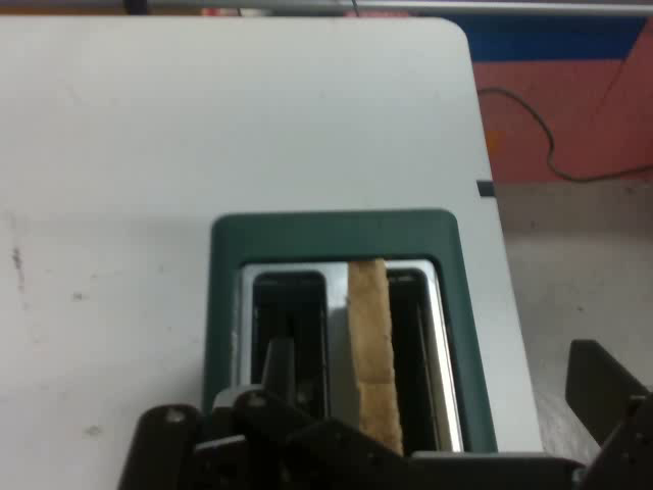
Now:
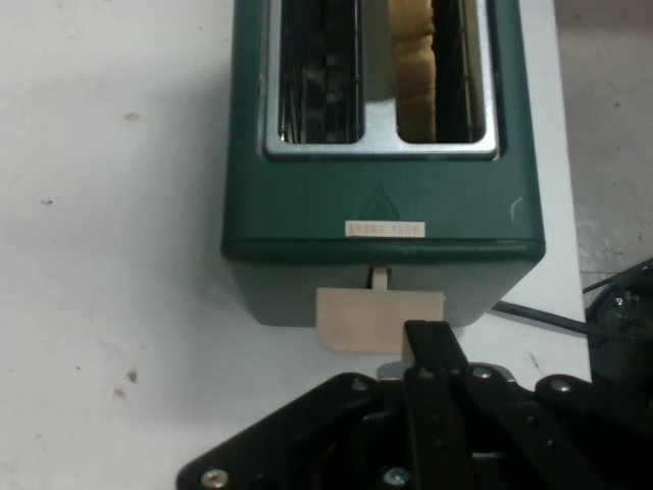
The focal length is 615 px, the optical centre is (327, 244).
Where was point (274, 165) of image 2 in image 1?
out of view
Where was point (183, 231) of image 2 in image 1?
out of view
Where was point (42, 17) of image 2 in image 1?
[9, 319]
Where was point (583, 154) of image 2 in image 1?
[551, 360]
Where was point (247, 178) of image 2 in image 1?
out of view
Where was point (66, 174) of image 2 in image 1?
out of view
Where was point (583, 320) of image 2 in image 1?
out of view
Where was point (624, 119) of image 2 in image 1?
[588, 323]
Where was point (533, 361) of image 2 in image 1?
out of view
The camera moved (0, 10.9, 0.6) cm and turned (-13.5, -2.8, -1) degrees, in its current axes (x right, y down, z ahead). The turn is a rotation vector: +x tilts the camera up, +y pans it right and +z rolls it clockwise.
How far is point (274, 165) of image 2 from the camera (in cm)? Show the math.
In image 1: out of view, so can't triangulate
Depth by eye ≈ 24.0 cm
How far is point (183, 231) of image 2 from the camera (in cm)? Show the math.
In image 1: out of view, so can't triangulate
Depth by eye ≈ 40.5 cm
